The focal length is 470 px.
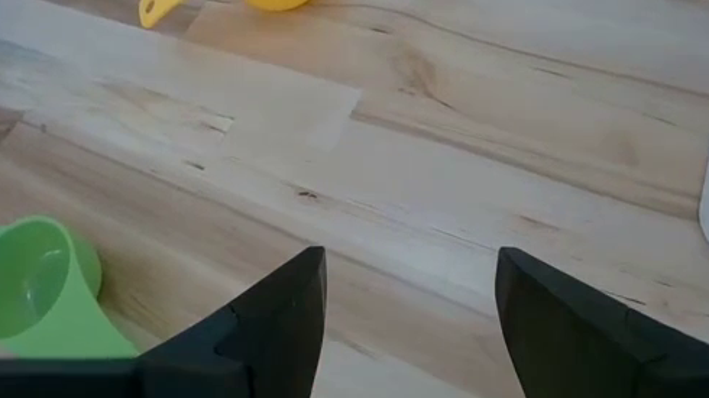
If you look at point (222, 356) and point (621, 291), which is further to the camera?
point (621, 291)

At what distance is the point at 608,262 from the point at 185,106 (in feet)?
0.88

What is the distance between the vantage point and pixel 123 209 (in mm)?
293

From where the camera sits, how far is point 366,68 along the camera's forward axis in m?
0.29

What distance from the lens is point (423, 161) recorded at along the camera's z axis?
0.850ft

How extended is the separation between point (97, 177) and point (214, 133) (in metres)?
0.08

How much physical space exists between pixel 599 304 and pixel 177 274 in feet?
0.78

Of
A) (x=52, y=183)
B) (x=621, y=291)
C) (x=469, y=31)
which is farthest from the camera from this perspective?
(x=52, y=183)

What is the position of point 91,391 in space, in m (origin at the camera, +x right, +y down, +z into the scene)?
(-0.019, 0.014, 0.035)

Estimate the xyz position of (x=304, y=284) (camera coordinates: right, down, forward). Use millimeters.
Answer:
(-9, 15, 84)

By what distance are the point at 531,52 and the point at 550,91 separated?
29 millimetres

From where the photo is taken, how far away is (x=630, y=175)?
228mm

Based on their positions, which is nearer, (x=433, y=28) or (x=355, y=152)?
(x=355, y=152)

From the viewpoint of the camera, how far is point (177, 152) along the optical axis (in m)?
0.30

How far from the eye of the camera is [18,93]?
1.172 feet

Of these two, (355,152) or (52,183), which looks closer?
(355,152)

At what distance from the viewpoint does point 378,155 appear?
26.7 cm

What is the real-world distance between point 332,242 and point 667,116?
0.19 meters

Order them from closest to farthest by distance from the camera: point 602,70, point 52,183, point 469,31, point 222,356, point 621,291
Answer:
1. point 222,356
2. point 621,291
3. point 602,70
4. point 469,31
5. point 52,183

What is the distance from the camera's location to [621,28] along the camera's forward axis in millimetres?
262

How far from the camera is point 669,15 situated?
25.8 centimetres

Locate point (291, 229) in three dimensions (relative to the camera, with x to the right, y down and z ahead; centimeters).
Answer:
(-3.5, 1.7, 26.1)

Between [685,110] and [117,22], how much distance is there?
0.39 m
